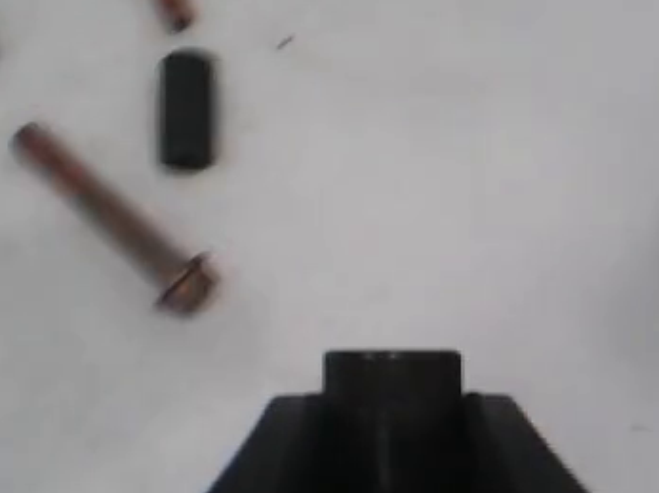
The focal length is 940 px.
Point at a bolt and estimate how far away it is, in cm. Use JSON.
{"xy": [185, 282], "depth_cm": 29.7}
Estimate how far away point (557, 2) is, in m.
0.435
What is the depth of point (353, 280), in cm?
34.4
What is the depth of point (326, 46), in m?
0.380
